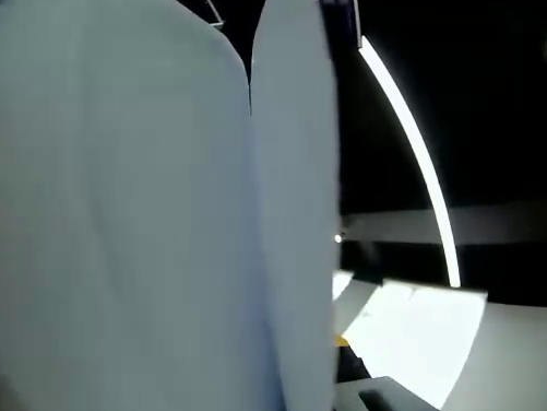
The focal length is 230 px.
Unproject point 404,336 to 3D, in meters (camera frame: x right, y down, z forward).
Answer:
(1.630, 1.608, 2.197)

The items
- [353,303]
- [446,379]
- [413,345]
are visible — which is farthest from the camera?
[353,303]

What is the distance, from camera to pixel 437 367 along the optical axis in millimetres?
1531

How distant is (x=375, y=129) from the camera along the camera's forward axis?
2.213 meters

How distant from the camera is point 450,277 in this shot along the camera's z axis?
1925 mm

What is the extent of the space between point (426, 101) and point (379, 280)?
277.3 centimetres

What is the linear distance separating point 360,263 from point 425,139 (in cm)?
280.3

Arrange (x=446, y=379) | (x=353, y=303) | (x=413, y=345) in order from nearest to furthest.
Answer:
(x=446, y=379) → (x=413, y=345) → (x=353, y=303)

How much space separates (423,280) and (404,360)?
127.1cm

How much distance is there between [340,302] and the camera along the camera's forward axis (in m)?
3.410

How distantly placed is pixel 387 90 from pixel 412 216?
1.503 meters

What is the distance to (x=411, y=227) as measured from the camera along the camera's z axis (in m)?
2.384

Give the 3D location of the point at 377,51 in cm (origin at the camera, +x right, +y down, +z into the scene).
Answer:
(74.9, -115.2, 130.6)

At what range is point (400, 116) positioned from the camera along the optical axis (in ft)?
4.982

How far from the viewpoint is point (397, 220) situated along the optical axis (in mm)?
2492

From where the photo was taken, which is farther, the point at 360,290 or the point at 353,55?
the point at 360,290

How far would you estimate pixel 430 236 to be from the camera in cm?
219.7

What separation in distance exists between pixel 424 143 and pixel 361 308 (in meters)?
2.580

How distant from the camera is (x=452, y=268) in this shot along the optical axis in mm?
1836

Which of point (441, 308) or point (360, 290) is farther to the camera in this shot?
point (360, 290)

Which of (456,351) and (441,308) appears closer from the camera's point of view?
(456,351)

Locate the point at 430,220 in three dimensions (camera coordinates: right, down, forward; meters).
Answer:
(1.723, 0.140, 2.108)

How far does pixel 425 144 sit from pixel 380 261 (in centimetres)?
239.7
